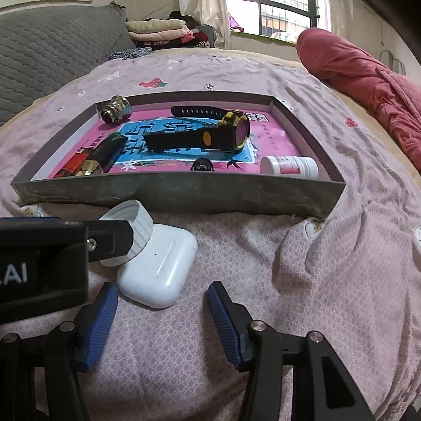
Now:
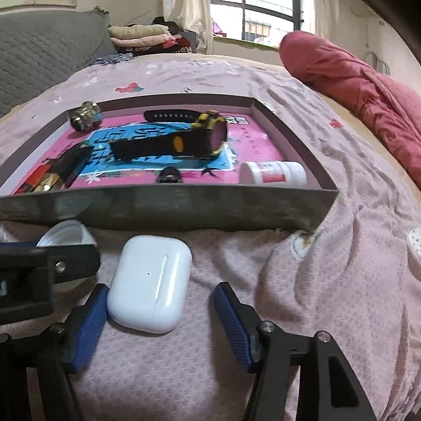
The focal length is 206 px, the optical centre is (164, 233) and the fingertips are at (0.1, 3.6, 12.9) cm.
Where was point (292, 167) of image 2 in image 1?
[306, 162]
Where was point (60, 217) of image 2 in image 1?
[101, 199]
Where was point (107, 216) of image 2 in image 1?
[145, 198]
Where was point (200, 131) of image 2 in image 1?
[226, 127]
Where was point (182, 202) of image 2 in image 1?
[213, 188]
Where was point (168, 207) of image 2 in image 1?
[201, 192]
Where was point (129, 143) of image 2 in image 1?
[162, 136]
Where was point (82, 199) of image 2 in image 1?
[122, 183]
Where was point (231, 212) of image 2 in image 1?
[253, 198]
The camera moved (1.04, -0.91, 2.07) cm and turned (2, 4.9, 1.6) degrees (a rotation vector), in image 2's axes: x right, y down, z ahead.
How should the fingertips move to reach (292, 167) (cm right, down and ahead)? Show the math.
Same point in image 1: (306, 162)
Lens distortion: too large to triangulate
Estimated depth ≈ 11.8 cm
Right of the camera ≈ 9.0 cm
Down from the camera ≈ -4.6 cm
Offset = (right, down, depth) - fingertips = (9.0, -4.6, 11.8) - (0.1, 3.6, 12.9) = (8.9, -8.2, -1.1) cm
Between the fingers? no
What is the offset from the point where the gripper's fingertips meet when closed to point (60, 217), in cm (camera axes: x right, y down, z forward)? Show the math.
Same point in image 1: (101, 199)
Lens distortion: too large to triangulate
Estimated depth ≈ 13.5 cm
Right of the camera ≈ -7.5 cm
Down from the camera ≈ -1.2 cm
Offset = (right, down, depth) - fingertips = (-7.5, -1.2, 13.5) - (0.1, 3.6, 12.9) = (-7.6, -4.8, 0.6) cm
Between the fingers? no
